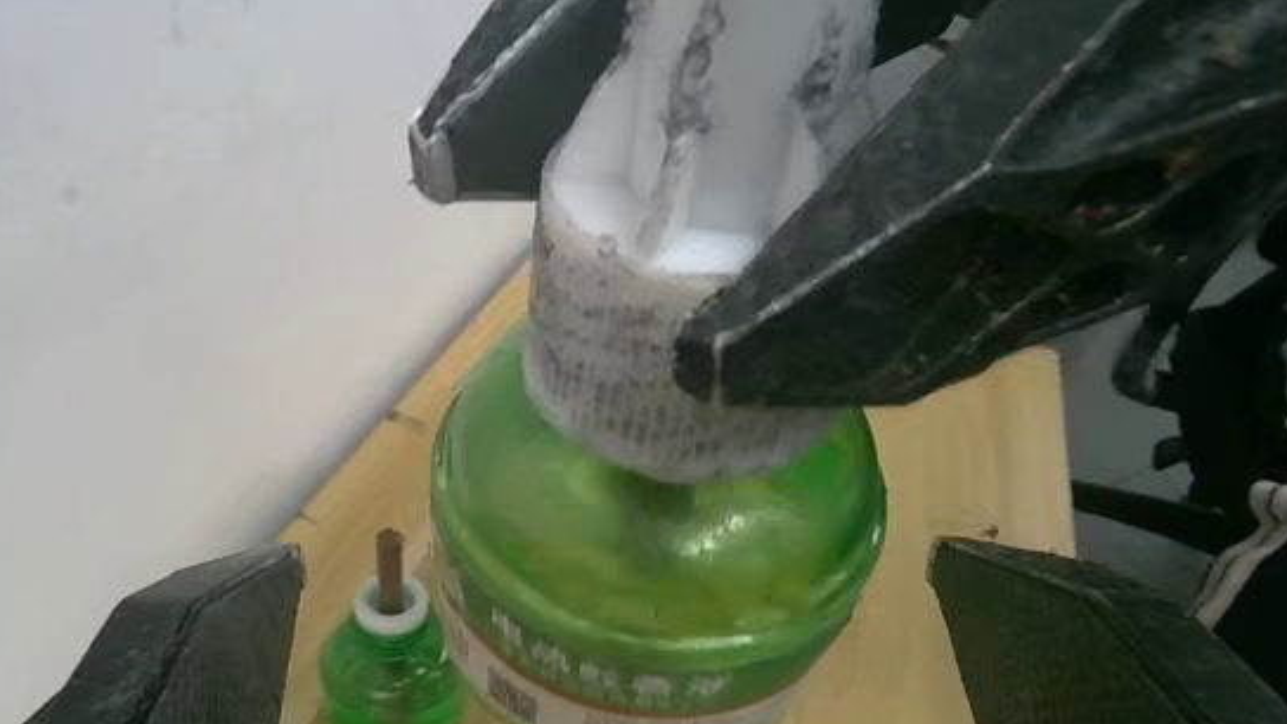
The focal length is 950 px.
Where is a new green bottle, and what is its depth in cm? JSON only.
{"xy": [642, 621], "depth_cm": 8.8}
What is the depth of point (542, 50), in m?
0.074
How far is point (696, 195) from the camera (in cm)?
6.5
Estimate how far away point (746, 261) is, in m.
0.064
